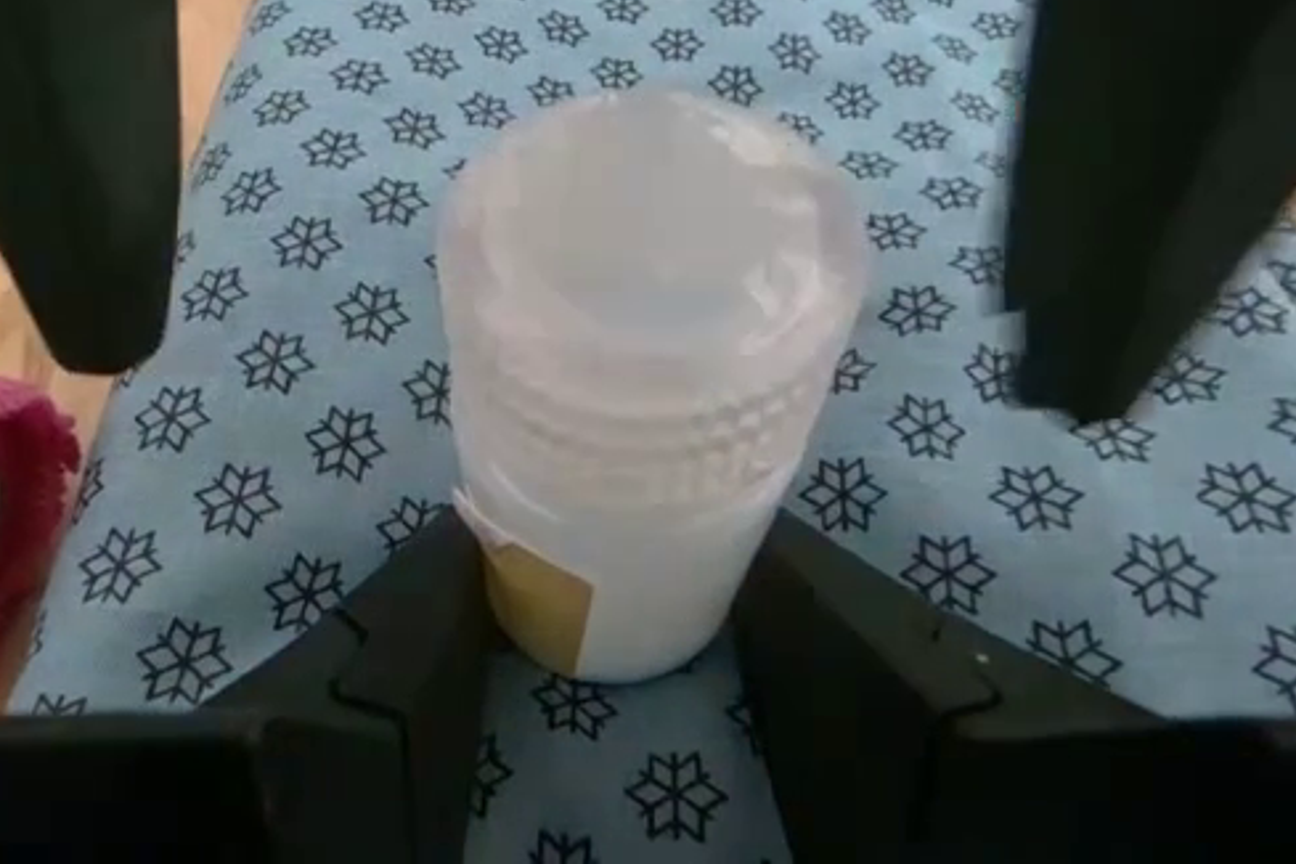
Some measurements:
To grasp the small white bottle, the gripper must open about 0.03 m.
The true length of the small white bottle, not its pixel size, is 0.06 m.
